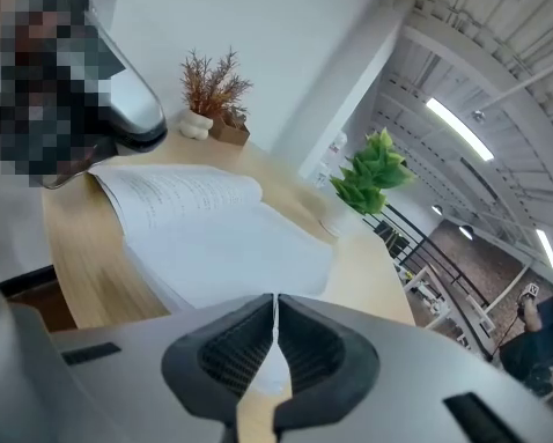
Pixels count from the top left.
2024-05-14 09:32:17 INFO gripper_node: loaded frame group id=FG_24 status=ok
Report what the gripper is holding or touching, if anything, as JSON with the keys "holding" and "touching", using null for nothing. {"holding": null, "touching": null}
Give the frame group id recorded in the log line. The id is FG_24
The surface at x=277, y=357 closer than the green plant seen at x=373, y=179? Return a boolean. True
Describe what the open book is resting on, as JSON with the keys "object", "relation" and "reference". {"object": "open book", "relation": "on", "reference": "wooden table"}
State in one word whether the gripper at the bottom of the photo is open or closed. Closed
